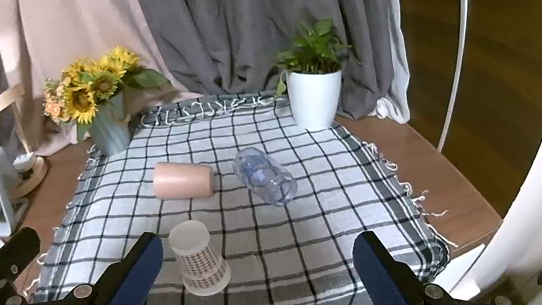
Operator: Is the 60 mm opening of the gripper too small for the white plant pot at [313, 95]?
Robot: yes
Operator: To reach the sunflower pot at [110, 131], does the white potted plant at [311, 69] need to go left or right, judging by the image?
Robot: left
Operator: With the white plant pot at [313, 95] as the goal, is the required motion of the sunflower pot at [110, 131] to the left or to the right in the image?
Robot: right
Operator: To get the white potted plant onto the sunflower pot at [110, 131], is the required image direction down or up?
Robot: down
